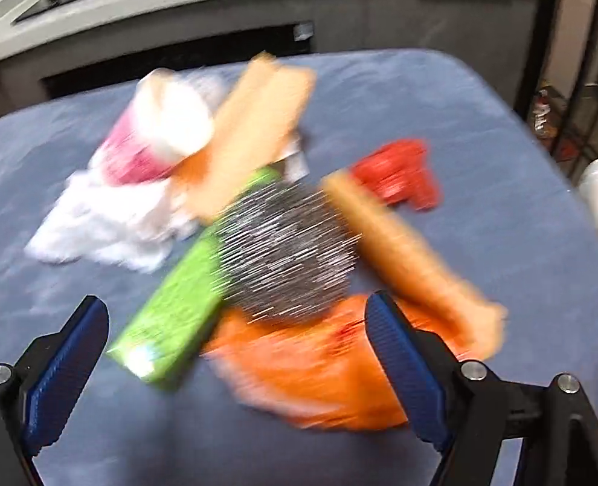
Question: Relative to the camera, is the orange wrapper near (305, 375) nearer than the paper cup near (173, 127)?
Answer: yep

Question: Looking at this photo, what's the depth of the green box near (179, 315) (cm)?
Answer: 18.8 cm

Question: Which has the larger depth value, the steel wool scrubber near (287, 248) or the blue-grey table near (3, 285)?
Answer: the blue-grey table

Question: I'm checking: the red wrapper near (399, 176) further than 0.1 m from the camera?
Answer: yep

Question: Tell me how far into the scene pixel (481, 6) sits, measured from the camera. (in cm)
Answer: 66.8 cm

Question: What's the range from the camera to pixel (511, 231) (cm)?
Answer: 26.4 cm

